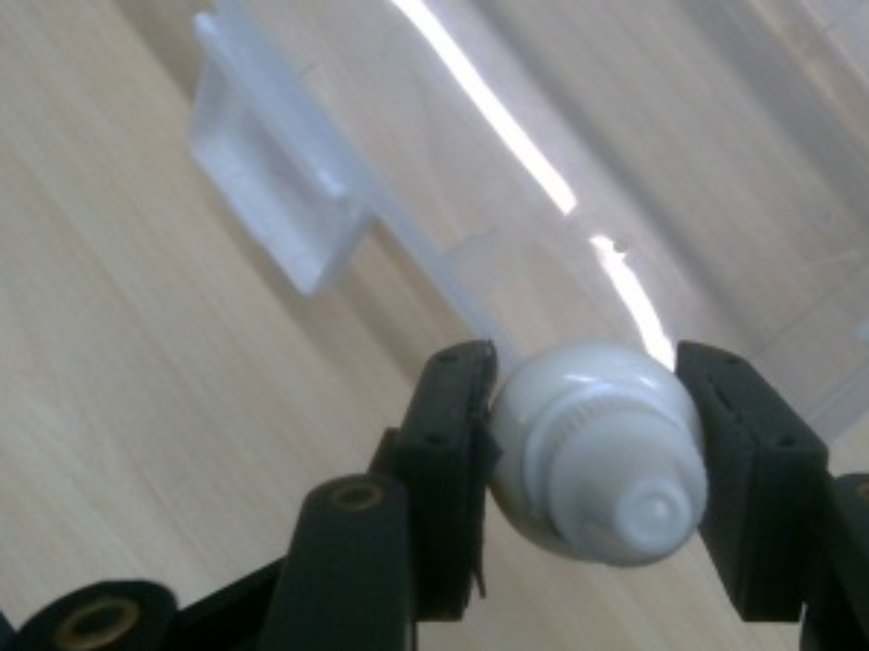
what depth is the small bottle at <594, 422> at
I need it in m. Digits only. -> 0.077
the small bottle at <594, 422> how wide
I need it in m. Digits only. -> 0.026
